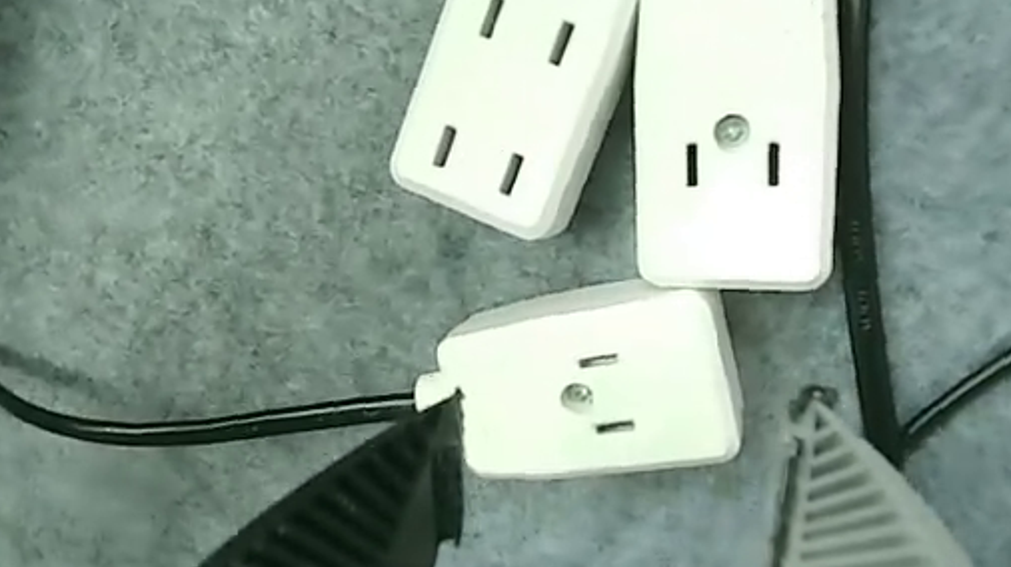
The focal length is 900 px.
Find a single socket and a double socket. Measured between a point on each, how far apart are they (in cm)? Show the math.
Single socket: pixel (736, 118), depth ≈ 13.5 cm
Double socket: pixel (514, 68), depth ≈ 13.9 cm
Offset across the image ≈ 3.4 cm
Depth offset = 13.9 - 13.5 = 0.4 cm
Straight-line distance = √(offset across the image² + depth offset²) = √(3.4² + 0.4²) = 3.4 cm
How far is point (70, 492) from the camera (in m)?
0.214
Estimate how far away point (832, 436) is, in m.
0.112
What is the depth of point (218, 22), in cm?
17.5
